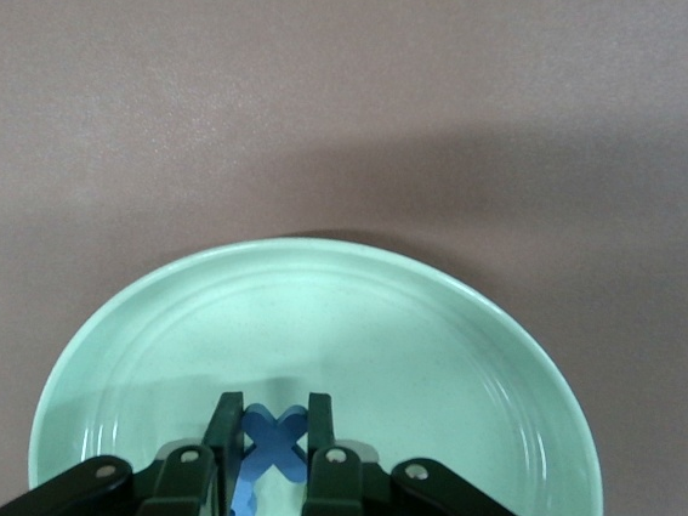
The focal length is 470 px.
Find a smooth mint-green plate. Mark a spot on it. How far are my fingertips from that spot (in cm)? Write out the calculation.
Where the fingertips would meet: pixel (274, 438), depth ≈ 16.4 cm
Smooth mint-green plate: pixel (430, 373), depth ≈ 17.2 cm
Forward = object depth − fingertip depth = 17.2 − 16.4 = 0.8 cm
Right of the fingertips ≈ 5.7 cm
Down from the fingertips ≈ -2.1 cm
Distance = √(forward² + right² + down²) = √(0.8² + 5.7² + (-2.1)²) = 6.1 cm
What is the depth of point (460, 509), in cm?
9.7
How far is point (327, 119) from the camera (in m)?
0.160
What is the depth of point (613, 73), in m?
0.149
